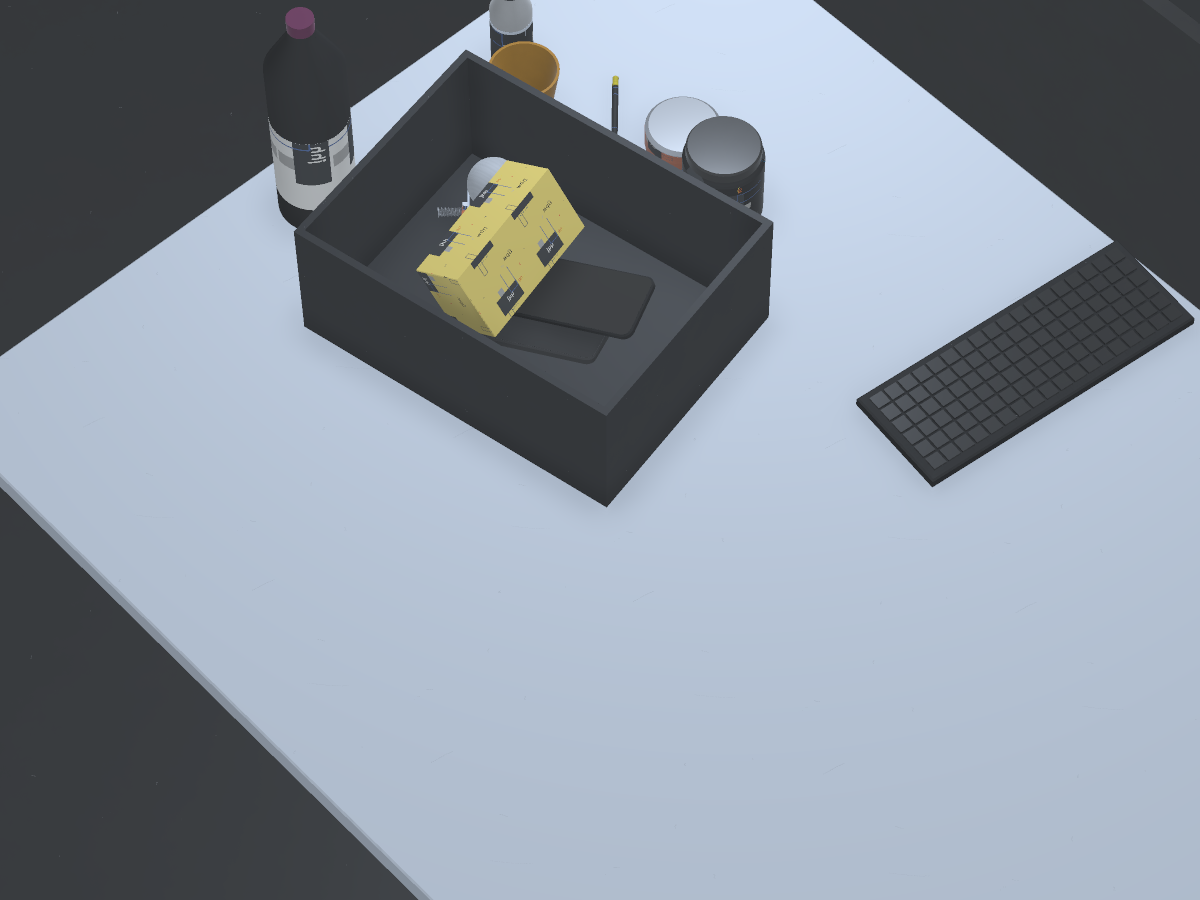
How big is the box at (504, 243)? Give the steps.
Real size ≈ 17.6 cm
Edge pixels: (447, 313), (555, 182)
Apparent size = √((555 - 447)² + (313 - 182)²) = 170 px
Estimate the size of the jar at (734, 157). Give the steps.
Real size ≈ 9.2 cm
Edge pixels: (690, 132), (764, 174)
Apparent size = √((764 - 690)² + (174 - 132)²) = 85 px
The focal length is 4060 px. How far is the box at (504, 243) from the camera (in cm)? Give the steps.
Depth = focal length × real size / apparent size = 4060 × 17.6 / 170 = 420.3 cm
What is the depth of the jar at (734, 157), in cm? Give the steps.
Depth = focal length × real size / apparent size = 4060 × 9.2 / 85 = 439.4 cm
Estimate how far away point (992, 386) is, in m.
4.296
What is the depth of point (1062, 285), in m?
4.369
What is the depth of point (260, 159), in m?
5.547
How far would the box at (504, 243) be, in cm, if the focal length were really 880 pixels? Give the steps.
Depth = focal length × real size / apparent size = 880 × 17.6 / 170 = 91.1 cm
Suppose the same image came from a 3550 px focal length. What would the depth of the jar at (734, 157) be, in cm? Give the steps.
Depth = focal length × real size / apparent size = 3550 × 9.2 / 85 = 384.2 cm
